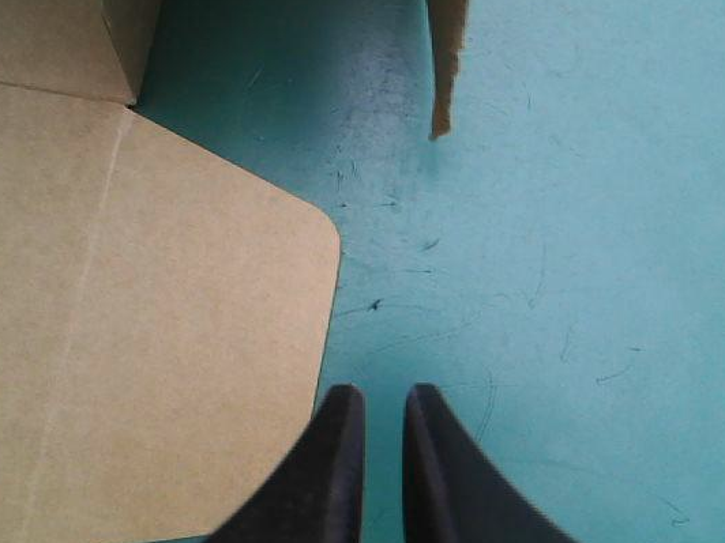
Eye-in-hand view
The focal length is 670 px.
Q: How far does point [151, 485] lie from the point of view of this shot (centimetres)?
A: 25.7 centimetres
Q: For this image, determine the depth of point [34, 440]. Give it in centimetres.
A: 25.9 centimetres
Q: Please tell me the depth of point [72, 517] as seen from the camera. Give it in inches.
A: 10.0 inches
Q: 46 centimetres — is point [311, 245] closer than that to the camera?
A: yes
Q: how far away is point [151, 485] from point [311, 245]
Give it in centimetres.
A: 10.8 centimetres
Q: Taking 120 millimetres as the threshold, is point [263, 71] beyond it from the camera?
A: yes
